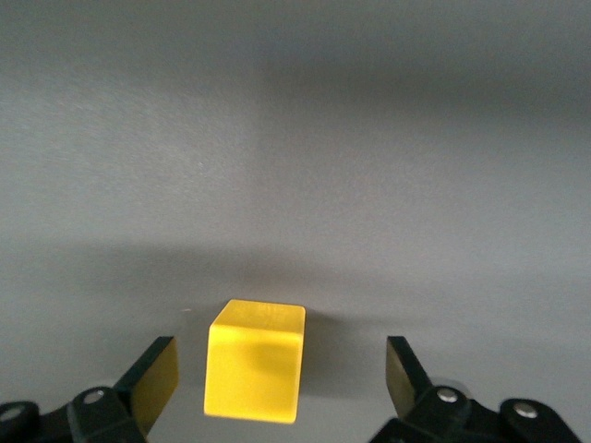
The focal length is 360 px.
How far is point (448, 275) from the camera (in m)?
0.224
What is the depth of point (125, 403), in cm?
11.1
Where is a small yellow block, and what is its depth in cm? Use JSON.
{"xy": [255, 345], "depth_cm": 17.5}
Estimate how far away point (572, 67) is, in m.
0.217
